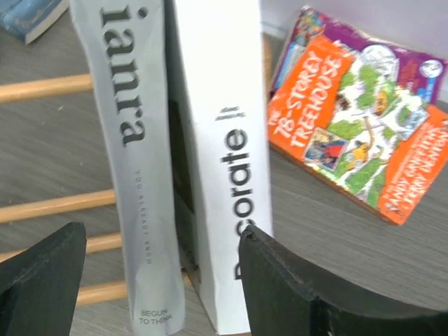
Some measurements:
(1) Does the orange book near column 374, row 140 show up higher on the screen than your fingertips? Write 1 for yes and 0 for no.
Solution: 1
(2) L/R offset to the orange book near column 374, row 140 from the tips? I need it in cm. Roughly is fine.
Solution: 23 to the right
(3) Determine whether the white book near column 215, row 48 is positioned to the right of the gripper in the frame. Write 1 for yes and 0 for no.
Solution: 1
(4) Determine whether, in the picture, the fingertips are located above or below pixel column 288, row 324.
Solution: above
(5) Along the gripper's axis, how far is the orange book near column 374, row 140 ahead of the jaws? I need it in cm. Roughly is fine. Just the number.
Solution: 23
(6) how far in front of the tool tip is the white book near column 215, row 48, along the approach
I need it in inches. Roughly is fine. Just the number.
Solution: 3
